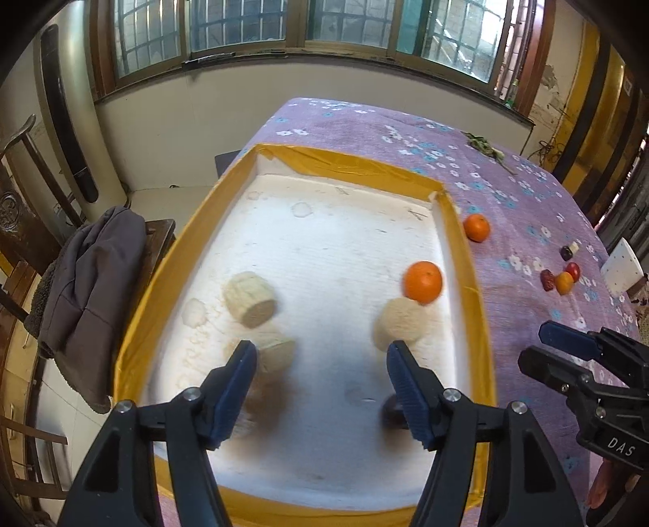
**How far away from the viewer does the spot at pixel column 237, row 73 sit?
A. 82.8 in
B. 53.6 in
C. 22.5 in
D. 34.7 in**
D.

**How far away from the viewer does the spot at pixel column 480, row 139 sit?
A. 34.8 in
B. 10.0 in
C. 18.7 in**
C.

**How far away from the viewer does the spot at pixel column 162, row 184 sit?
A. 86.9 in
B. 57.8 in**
B.

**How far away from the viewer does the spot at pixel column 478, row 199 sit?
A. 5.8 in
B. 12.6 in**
B.

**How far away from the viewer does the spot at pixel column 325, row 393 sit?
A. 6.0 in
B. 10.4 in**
A.

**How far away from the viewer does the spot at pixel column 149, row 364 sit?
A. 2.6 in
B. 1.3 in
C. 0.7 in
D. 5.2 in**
D.

